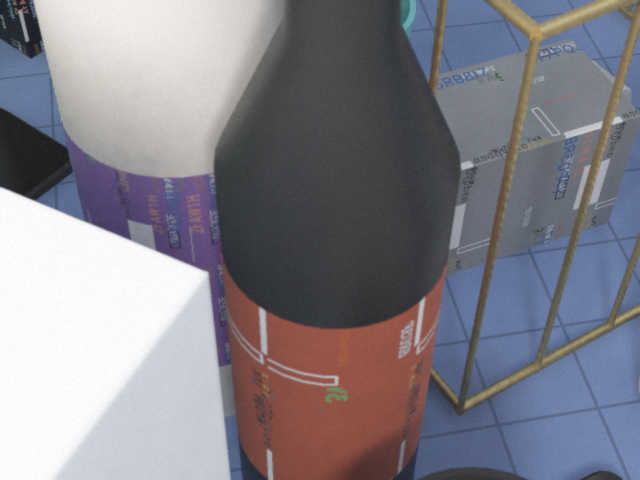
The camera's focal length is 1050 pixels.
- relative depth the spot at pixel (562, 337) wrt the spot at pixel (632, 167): -7.8 centimetres
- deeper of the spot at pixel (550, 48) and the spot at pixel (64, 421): the spot at pixel (550, 48)
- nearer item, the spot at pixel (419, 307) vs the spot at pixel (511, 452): the spot at pixel (419, 307)
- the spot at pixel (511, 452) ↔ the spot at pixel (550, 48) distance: 20.5 centimetres
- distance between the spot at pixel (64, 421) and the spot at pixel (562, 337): 39.0 centimetres
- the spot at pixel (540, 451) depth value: 46.8 centimetres
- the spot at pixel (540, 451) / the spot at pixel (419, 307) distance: 16.6 centimetres
